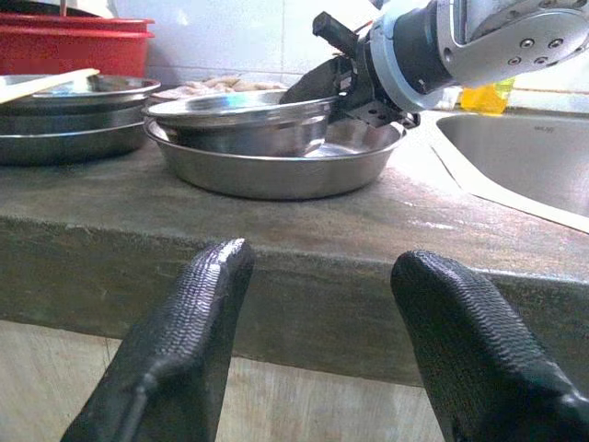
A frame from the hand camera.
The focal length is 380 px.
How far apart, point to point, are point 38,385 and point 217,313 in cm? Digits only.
32.1
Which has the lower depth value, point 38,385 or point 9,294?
point 9,294
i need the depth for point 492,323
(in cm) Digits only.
6.4
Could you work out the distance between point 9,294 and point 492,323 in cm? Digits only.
26.1
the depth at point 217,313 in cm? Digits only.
6.7
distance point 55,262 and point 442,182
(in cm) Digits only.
25.7
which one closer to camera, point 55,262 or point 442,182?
point 55,262
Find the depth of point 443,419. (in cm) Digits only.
7.4
